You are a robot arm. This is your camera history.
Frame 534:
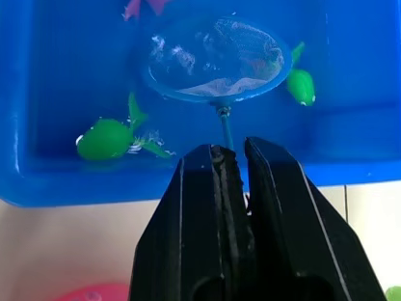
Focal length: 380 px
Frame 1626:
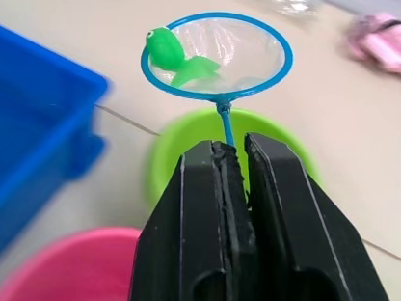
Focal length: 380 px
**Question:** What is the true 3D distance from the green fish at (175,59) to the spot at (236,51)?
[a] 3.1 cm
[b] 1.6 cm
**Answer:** [a] 3.1 cm

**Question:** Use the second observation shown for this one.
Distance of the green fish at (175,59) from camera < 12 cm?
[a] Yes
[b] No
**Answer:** [b] No

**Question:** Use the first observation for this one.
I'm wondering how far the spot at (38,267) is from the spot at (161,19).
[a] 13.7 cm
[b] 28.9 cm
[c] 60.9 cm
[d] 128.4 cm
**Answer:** [a] 13.7 cm

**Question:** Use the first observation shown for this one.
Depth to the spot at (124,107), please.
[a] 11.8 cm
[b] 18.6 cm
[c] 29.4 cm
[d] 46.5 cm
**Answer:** [b] 18.6 cm

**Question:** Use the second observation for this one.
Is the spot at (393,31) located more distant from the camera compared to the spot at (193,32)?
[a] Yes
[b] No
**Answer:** [a] Yes

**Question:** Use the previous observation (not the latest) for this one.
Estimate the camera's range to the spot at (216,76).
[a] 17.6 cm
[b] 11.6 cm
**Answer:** [a] 17.6 cm

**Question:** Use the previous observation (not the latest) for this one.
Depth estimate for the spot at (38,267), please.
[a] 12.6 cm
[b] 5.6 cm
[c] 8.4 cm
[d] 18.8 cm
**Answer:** [d] 18.8 cm

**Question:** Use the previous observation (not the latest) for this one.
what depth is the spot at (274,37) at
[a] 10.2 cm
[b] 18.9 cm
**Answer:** [b] 18.9 cm

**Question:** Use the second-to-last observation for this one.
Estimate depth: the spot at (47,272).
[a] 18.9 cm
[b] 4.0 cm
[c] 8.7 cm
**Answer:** [a] 18.9 cm

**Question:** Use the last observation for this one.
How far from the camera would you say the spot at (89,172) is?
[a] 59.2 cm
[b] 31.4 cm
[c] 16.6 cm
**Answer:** [b] 31.4 cm

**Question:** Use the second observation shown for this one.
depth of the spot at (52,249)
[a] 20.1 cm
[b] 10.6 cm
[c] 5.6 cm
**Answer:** [a] 20.1 cm

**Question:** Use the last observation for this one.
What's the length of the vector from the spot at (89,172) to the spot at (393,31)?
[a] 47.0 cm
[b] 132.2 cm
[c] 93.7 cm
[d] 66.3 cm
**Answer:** [a] 47.0 cm

